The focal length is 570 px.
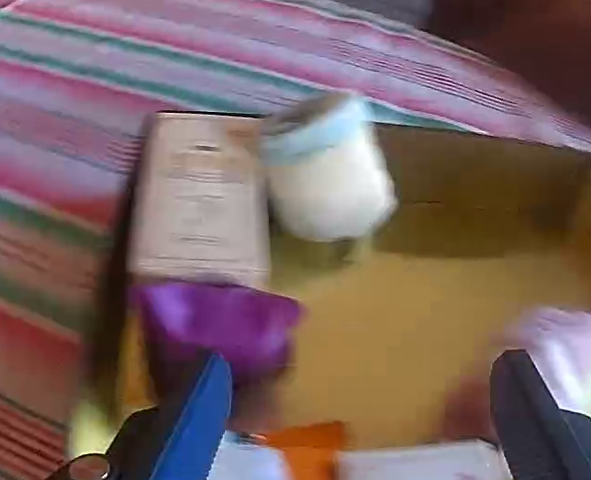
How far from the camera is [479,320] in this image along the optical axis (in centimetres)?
27.7

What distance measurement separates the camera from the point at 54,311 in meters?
0.25

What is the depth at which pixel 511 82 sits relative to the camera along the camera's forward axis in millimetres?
446

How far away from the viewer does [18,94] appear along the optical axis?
1.145ft

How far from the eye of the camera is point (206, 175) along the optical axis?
247mm

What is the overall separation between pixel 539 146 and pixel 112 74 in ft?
0.95

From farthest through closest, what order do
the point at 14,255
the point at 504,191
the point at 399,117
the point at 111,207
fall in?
the point at 399,117
the point at 504,191
the point at 111,207
the point at 14,255

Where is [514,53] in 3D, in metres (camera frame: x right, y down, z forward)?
(0.192, -0.165, 0.455)

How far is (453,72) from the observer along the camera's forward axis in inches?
17.28

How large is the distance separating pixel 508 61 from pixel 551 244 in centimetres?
21.7

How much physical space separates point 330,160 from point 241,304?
0.279 feet

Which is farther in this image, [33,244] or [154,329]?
[33,244]

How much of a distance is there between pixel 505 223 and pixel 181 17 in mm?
308

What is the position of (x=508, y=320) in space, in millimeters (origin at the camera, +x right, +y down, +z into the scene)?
(111, 44, 280)

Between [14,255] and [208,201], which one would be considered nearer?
[208,201]

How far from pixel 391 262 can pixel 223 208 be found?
104mm

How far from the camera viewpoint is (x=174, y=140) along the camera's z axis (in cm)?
25.9

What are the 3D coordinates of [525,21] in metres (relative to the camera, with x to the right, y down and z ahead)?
(0.206, -0.198, 0.454)

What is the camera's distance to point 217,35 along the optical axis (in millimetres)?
429

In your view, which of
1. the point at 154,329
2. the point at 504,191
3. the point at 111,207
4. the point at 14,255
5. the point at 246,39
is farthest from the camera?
the point at 246,39

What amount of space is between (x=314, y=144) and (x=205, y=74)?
17.4 centimetres

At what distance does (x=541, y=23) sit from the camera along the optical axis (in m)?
0.44

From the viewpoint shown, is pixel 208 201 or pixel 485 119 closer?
pixel 208 201
